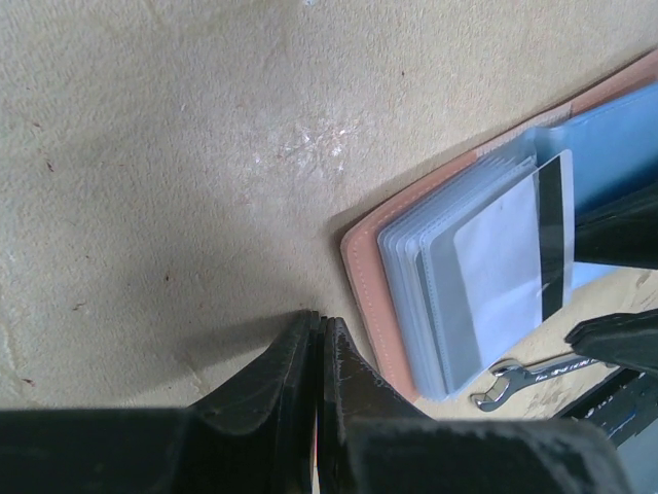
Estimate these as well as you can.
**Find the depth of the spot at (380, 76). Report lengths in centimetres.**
approximately 12.1 centimetres

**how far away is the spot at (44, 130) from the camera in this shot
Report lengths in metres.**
approximately 0.090 metres

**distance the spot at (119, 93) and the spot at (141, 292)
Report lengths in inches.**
approximately 2.0 inches

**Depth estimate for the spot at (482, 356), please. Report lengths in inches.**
approximately 7.0 inches

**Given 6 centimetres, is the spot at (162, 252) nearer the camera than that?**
no

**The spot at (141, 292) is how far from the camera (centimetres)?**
approximately 11.7 centimetres

